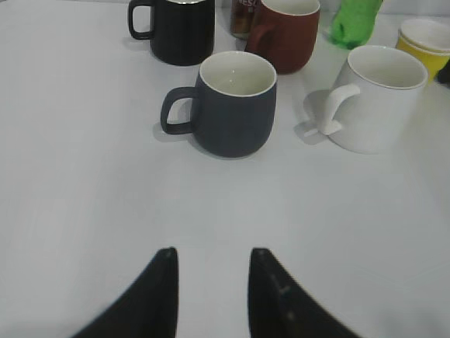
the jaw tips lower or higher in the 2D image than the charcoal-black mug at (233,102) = lower
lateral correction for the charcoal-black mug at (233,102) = right
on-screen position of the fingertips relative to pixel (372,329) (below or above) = above
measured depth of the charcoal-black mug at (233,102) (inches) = 13.9
